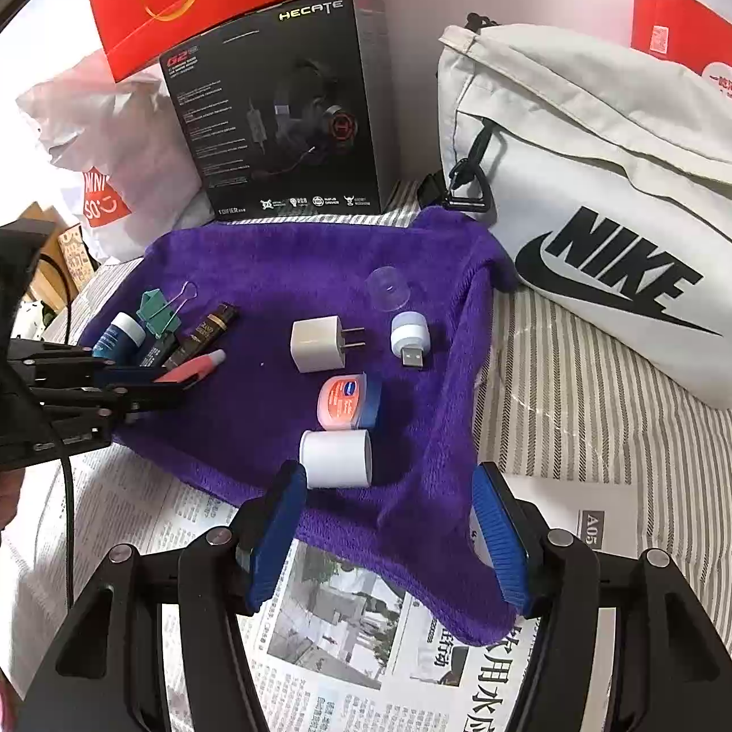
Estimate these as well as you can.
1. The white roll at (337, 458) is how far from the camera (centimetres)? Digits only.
15.8
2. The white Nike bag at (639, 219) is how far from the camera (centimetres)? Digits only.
14.2
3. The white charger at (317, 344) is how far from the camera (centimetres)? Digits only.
20.0
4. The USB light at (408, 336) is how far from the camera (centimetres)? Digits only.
20.2
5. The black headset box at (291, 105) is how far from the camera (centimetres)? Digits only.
23.5
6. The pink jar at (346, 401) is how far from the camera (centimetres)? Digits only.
18.3
